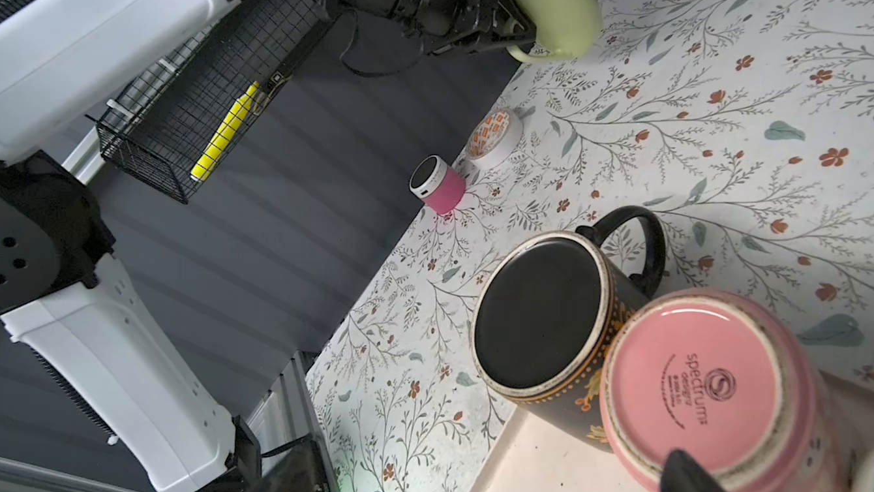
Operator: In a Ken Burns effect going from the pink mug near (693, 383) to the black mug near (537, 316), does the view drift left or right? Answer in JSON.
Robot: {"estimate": "left"}
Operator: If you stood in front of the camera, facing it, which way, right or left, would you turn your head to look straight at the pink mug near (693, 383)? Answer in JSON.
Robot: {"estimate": "left"}
